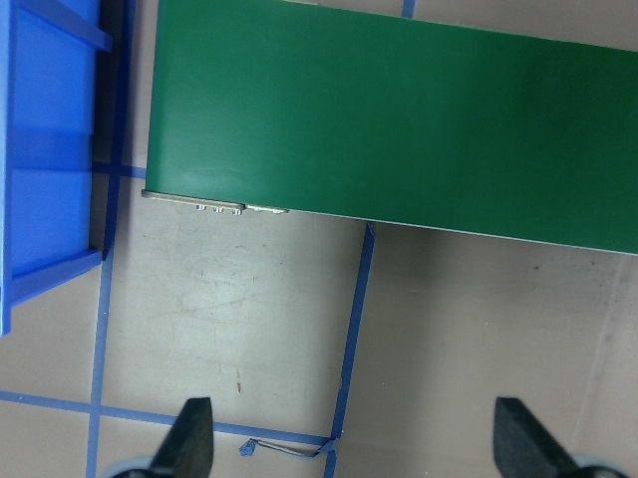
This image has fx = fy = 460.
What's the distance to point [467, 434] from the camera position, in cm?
The camera sees point [467, 434] at a depth of 46.0 cm.
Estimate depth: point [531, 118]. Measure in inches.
Seen from the camera, point [531, 118] lies at a depth of 13.7 in.
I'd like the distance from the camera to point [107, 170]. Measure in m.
The camera sees point [107, 170] at a depth of 0.420 m.
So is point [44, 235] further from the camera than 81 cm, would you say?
Nope.
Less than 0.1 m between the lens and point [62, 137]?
Nope.
